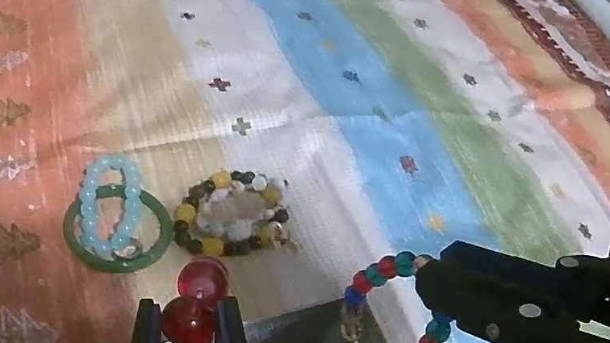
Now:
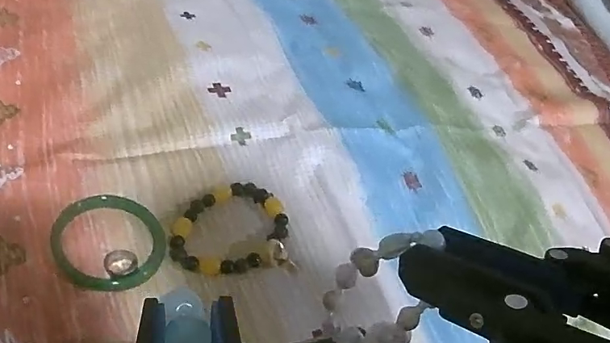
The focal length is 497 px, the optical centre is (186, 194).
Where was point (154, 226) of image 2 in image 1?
[160, 212]
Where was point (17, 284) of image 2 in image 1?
[32, 268]
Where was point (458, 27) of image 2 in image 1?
[452, 18]
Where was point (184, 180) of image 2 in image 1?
[187, 168]
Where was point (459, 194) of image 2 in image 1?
[456, 176]
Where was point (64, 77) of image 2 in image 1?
[71, 78]
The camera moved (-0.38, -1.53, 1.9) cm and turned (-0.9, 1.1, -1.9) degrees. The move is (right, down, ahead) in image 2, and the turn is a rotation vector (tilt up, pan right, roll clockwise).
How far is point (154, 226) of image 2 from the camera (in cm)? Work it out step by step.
In image 1: (160, 212)
Lens distortion: small
With the camera's turn undone = (160, 212) rotated by (0.9, -1.1, 1.9) degrees = (150, 203)
Shift in y = 203 − 226 = -23 px
Pixels from centre = 203 − 194 = 9 px
Depth = (focal length × move down − pixels from centre × move ahead) ÷ shift = (497 × (-1.53) − 9 × 1.9) ÷ (-23) = (-760.41 − 17.1) ÷ (-23) = -777.51 ÷ (-23) = 33.8 cm
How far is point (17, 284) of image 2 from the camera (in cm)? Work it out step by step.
In image 1: (32, 268)
Lens distortion: too large to triangulate
Depth by eye ≈ 28.2 cm
